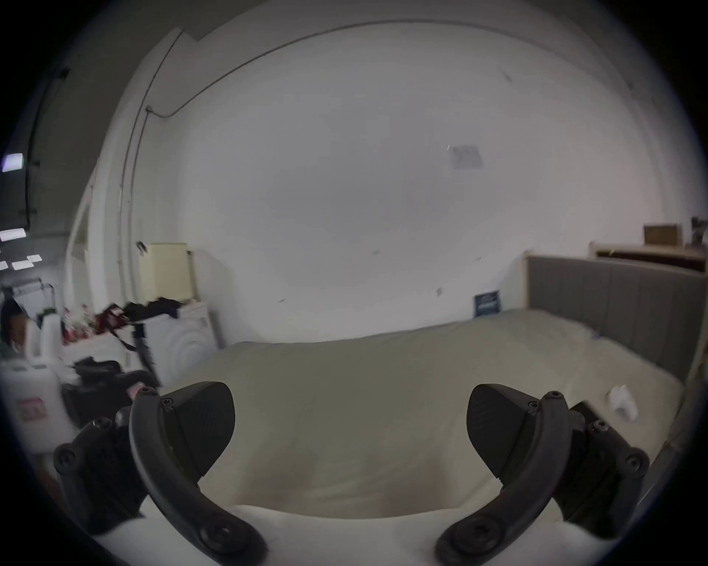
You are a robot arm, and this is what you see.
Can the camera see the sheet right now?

yes

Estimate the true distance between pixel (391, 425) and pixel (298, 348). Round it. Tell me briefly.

Pixel (298, 348) lies at a distance from pixel (391, 425) of about 0.84 m.

